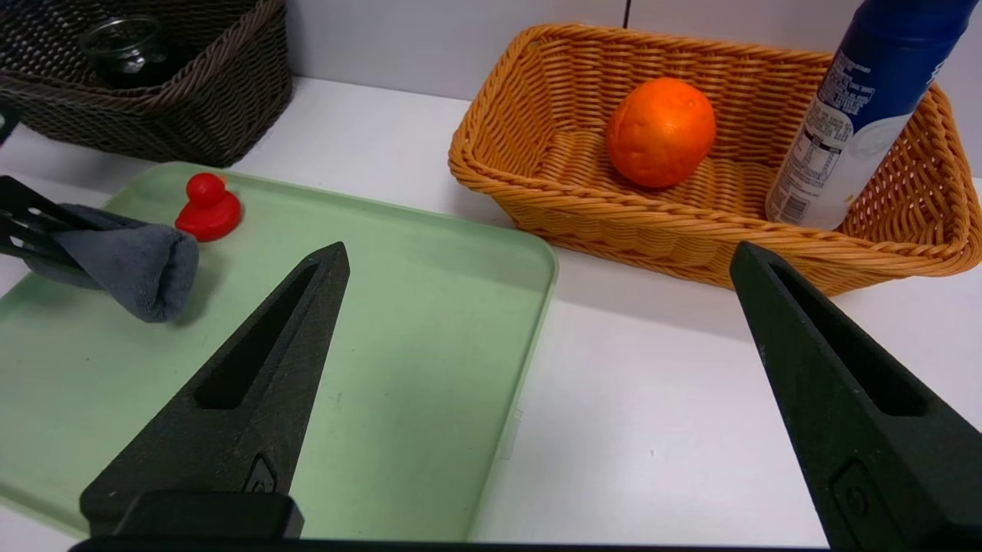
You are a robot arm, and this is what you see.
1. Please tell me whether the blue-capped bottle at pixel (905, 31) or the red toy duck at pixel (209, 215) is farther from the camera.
red toy duck
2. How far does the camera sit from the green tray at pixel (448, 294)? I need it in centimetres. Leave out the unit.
34.9
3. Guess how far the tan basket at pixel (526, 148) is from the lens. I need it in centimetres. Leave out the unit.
39.9
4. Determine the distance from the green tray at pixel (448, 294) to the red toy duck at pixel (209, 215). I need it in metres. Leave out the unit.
0.200
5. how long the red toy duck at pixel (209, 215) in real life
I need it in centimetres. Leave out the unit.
5.3
